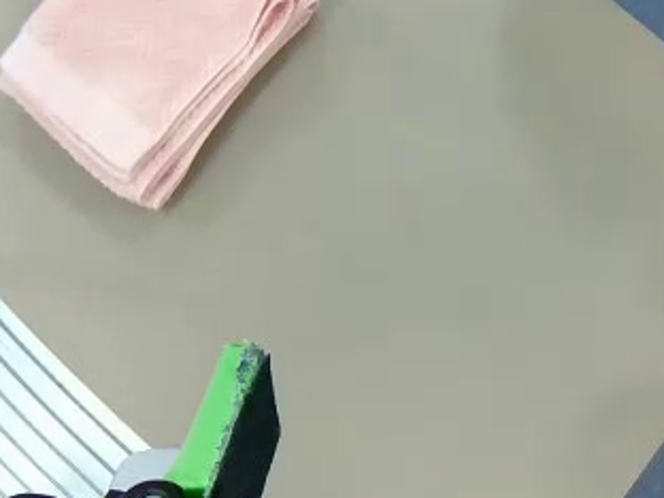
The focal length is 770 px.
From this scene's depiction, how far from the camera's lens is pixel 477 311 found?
2.181 ft

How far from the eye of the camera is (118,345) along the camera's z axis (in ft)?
2.197

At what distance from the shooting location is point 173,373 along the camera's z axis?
2.184ft

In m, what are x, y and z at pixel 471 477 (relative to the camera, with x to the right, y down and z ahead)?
(0.116, 0.202, 0.648)

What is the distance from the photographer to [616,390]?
0.653 meters

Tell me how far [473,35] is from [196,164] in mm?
283

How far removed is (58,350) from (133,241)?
0.401 feet

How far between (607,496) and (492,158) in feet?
1.072

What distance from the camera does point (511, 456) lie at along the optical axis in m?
0.649

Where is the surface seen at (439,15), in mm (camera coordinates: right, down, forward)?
(98, -219, 697)

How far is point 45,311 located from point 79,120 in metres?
0.178

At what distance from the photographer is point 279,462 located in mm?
655

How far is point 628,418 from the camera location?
2.130ft

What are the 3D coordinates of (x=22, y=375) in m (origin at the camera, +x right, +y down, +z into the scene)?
(-0.350, 0.146, 0.816)

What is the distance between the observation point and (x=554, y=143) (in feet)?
2.232

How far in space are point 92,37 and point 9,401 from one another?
42.4 cm

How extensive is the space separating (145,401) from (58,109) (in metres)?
0.260

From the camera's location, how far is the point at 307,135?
2.255ft
